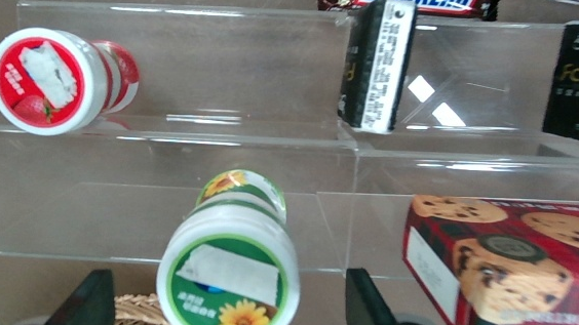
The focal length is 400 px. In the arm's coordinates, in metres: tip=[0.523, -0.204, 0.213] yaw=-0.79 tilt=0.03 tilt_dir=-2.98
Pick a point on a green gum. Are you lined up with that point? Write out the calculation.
Green gum: at (229, 276)
Where the gripper would land: (231, 273)
Offset right in the picture ~ -0.001 m
Offset up in the picture ~ 0.002 m
Picture right, in the arm's axes = (cos(yaw), sin(yaw)) = (cos(-0.79), sin(-0.79)) = (0.704, -0.710)
Picture up, in the arm's axes = (-sin(yaw), cos(yaw)) = (0.710, 0.704)
Move = offset right * picture right + offset up * picture up = -0.001 * (0.704, -0.710) + 0.002 * (0.710, 0.704) = (0.001, 0.002) m
Goal = tip + move = (0.523, -0.204) + (0.001, 0.002) = (0.524, -0.202) m
Distance to move = sqrt(0.001**2 + 0.002**2) = 0.002 m
Lined up (within 0.02 m)? 0.002 < 0.02, so yes
